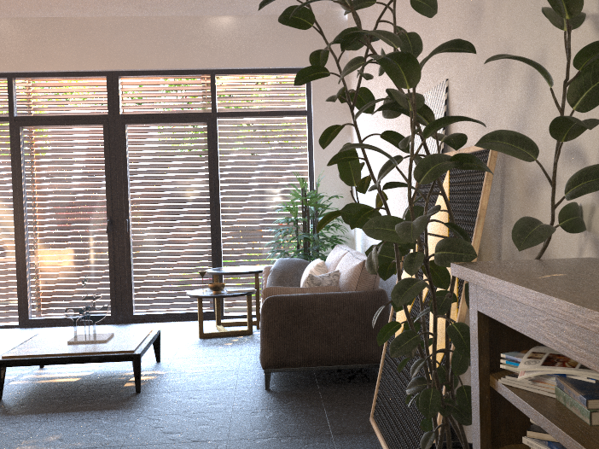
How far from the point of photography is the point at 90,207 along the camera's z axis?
29.1 ft

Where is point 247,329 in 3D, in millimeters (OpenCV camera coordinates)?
(-533, 1084, 7853)

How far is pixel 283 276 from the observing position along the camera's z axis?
721cm

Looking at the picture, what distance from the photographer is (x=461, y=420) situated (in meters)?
2.68

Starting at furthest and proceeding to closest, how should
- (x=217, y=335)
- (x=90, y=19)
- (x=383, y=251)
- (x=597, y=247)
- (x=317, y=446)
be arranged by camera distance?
(x=90, y=19), (x=217, y=335), (x=317, y=446), (x=383, y=251), (x=597, y=247)

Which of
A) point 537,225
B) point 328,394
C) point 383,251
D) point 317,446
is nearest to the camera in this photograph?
point 537,225

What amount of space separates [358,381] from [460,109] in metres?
2.51

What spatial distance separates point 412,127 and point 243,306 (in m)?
6.82

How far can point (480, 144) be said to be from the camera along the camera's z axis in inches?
89.0

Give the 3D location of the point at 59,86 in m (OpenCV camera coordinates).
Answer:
(-2.76, -1.58, 8.81)

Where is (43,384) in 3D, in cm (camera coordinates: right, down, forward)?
(-198, 124, 595)

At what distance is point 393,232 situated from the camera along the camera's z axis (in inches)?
96.8

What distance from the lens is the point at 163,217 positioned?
891 centimetres

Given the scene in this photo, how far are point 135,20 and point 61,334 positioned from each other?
3922 millimetres

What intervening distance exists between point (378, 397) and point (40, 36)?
6.15m

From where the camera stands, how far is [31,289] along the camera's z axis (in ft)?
29.1

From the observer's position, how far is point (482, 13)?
3.46 meters

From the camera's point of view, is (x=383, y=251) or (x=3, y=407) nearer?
(x=383, y=251)

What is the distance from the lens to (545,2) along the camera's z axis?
2690 mm

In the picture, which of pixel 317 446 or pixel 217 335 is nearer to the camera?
pixel 317 446

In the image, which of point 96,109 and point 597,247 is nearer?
point 597,247

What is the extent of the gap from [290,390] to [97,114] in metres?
4.70

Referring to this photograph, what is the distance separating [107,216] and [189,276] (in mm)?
1163
